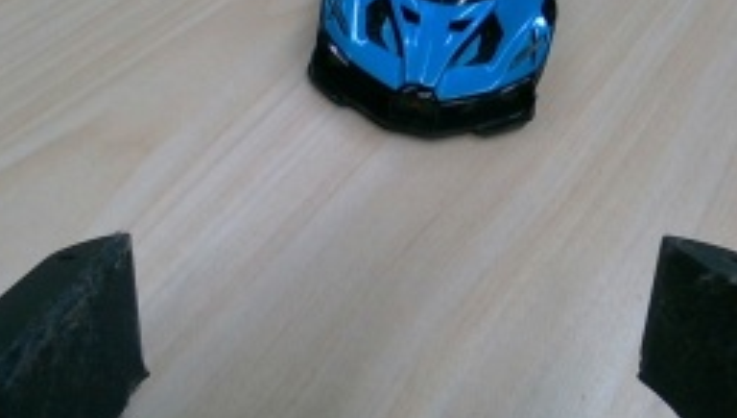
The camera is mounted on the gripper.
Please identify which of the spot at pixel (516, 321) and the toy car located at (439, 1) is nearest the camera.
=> spot at pixel (516, 321)
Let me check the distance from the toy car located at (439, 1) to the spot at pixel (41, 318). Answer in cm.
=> 14.7
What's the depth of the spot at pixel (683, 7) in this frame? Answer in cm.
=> 22.7
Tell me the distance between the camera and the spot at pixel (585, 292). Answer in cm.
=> 15.8
